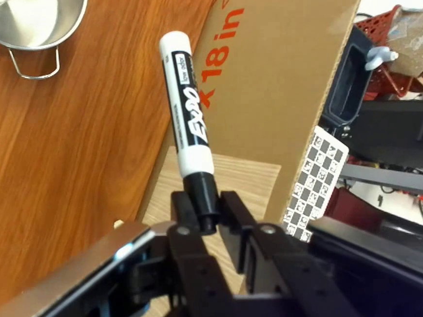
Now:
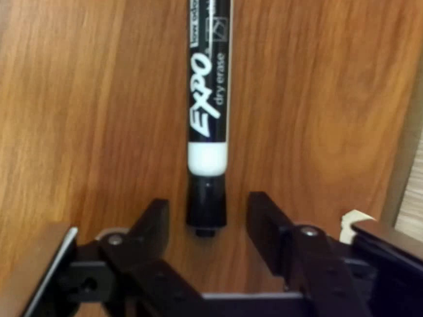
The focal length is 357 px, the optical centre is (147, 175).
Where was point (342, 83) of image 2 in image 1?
[121, 162]
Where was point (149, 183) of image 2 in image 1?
[24, 196]
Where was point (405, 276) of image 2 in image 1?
on the gripper
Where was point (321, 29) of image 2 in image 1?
[114, 138]
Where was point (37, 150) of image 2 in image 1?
out of view
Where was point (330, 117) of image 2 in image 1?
[114, 177]
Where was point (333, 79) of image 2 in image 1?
[117, 160]
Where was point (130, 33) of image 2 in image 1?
[26, 127]
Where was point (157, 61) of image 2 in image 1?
[36, 141]
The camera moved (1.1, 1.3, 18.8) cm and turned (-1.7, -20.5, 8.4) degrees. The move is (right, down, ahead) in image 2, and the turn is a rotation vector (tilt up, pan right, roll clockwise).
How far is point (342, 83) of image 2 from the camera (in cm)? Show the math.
Match in image 1: (121, 162)
Lens distortion: small
Corrected for the turn = (121, 162) rotated by (1.7, 20.5, -8.4) degrees = (249, 145)
Disparity in x = 249 - 342 = -93 px
Pixels from centre = 249 - 147 = 102 px
Depth = (focal length * move right - pixels from centre * move ahead) / disparity = (357 * 1.1 - 102 * 18.8) / (-93) = (392.7 - 1917.6) / (-93) = -1524.9 / (-93) = 16.4 cm
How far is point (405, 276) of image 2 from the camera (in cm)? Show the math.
Match in image 1: it moves with the camera, so can't triangulate
Estimated depth: about 10.6 cm
